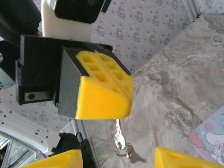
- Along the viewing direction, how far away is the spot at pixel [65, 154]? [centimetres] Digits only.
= 8.4
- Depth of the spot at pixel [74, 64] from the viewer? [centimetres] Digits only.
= 12.6
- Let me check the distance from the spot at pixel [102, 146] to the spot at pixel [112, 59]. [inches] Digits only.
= 20.1
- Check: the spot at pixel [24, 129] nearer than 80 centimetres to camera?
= yes
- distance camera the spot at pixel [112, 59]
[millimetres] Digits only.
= 153
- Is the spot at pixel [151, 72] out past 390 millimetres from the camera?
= yes
